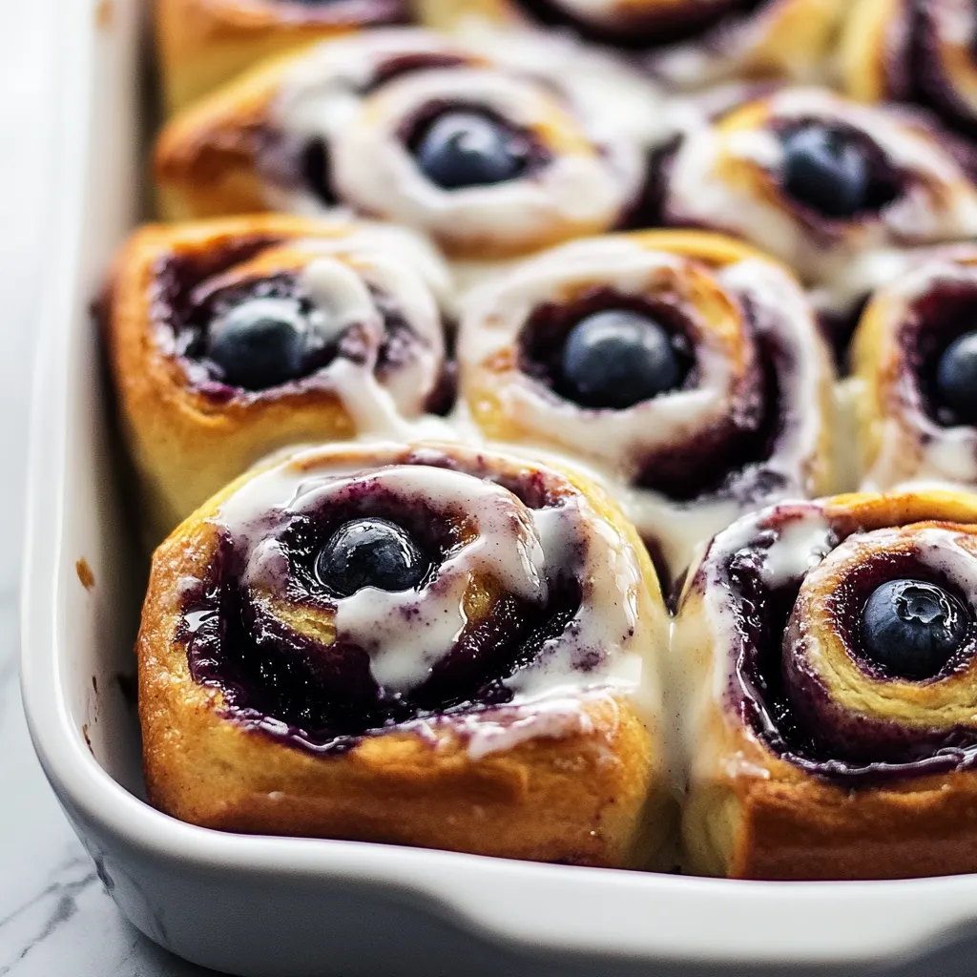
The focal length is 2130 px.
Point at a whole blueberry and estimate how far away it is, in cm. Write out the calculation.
Location: (617, 361)
Edge pixels: (560, 366), (676, 355)
Size in pixels = √((676 - 560)² + (366 - 355)²) = 117 px
Actual size ≈ 1.8 cm
Distance from the camera = focal length × actual size / size in pixels = 2130 × 1.8 / 117 = 32.8 cm
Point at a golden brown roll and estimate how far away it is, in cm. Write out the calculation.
Location: (411, 657)
Edge pixels: (141, 622), (657, 693)
Size in pixels = √((657 - 141)² + (693 - 622)²) = 521 px
Actual size ≈ 7.3 cm
Distance from the camera = focal length × actual size / size in pixels = 2130 × 7.3 / 521 = 29.8 cm
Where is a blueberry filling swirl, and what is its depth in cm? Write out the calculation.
Location: (407, 596)
Edge pixels: (185, 612), (638, 580)
Size in pixels = √((638 - 185)² + (612 - 580)²) = 454 px
Actual size ≈ 6.4 cm
Distance from the camera = focal length × actual size / size in pixels = 2130 × 6.4 / 454 = 30.0 cm
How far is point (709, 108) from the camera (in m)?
0.406
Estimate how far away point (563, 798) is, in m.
0.290
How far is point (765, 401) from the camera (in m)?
0.342
